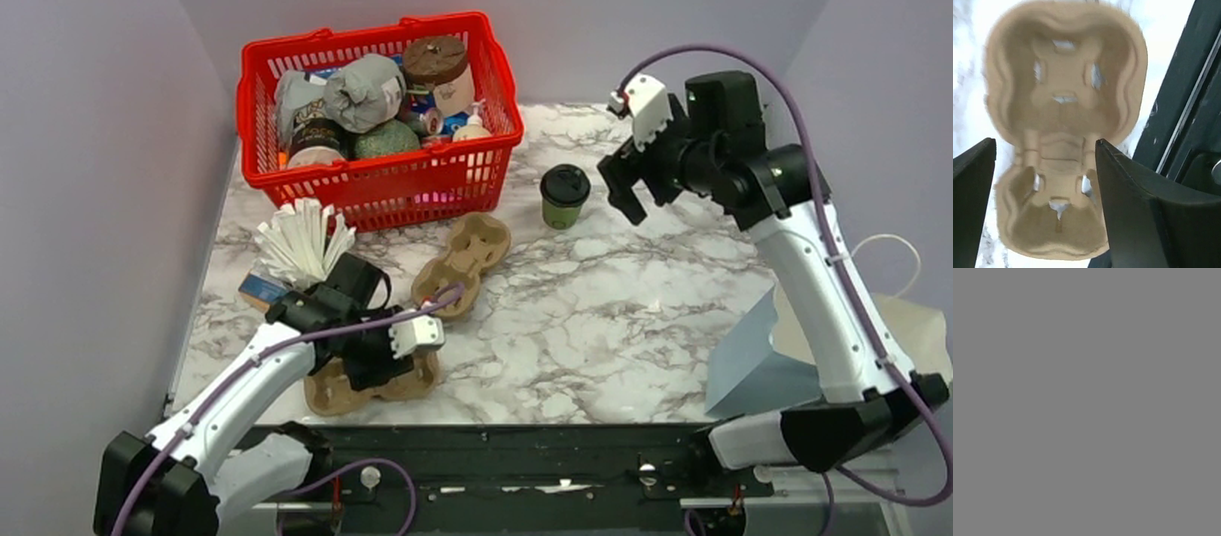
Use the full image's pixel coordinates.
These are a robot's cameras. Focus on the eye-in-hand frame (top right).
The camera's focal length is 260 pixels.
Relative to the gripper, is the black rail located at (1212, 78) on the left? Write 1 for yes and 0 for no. 0
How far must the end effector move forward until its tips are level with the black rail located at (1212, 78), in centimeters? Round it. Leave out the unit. 7
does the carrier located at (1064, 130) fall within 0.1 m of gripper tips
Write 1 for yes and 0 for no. 1
